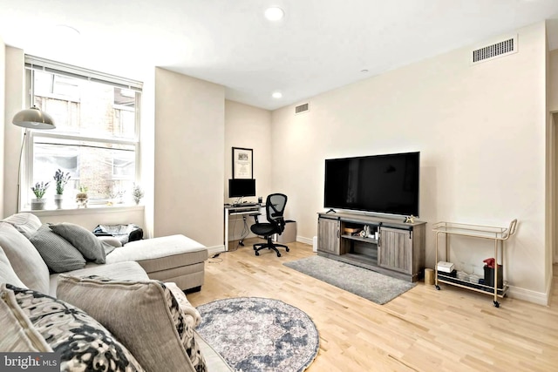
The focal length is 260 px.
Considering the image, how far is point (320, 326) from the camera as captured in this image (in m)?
2.25

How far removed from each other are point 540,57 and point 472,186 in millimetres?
1475

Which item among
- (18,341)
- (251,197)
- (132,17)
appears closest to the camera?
(18,341)

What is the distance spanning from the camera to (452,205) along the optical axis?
330cm

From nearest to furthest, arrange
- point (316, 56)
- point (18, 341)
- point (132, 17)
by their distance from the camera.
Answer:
point (18, 341)
point (132, 17)
point (316, 56)

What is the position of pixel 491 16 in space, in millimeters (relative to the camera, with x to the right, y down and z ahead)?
(2180, -1737, 2639)

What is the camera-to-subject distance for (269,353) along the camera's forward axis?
1.87m

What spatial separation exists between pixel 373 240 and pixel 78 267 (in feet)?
11.3

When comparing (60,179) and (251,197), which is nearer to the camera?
(60,179)

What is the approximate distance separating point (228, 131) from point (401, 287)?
13.5ft

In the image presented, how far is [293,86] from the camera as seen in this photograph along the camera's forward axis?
4.58 metres

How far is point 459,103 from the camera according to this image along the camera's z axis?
3252 mm

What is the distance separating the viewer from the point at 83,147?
3934mm

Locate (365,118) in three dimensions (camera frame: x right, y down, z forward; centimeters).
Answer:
(144, -111, 426)

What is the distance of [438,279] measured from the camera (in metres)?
3.06

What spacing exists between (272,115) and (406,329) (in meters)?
4.99

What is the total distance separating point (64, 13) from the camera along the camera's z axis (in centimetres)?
260

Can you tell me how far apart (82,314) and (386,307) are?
2.68m

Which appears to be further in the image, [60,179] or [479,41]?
[60,179]

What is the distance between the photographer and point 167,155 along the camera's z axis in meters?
4.02

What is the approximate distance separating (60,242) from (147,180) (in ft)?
6.82

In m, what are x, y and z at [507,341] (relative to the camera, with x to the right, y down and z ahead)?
(1.81, 1.24, 2.04)
